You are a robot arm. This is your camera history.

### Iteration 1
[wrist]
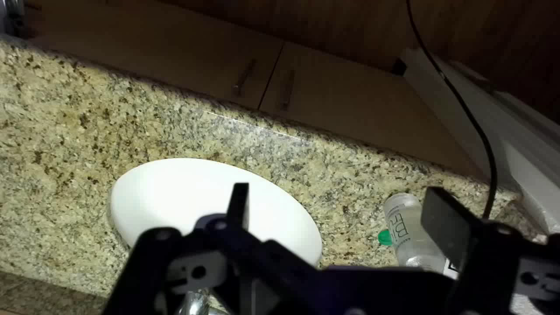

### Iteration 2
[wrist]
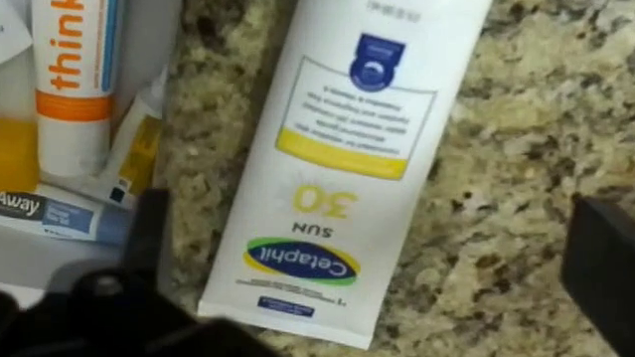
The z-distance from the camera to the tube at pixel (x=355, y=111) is 0.191 m.
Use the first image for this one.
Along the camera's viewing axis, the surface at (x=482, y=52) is 1.292 m out.
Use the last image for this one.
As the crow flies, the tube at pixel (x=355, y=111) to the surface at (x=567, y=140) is 0.073 m.
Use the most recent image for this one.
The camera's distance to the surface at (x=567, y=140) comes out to 0.226 m.
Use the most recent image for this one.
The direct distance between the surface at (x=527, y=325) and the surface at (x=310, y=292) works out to 0.079 m.
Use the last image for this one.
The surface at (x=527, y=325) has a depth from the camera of 0.260 m.
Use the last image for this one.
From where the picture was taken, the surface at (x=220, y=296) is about 0.236 m away.
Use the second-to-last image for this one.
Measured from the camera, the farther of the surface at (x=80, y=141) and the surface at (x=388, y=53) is the surface at (x=388, y=53).
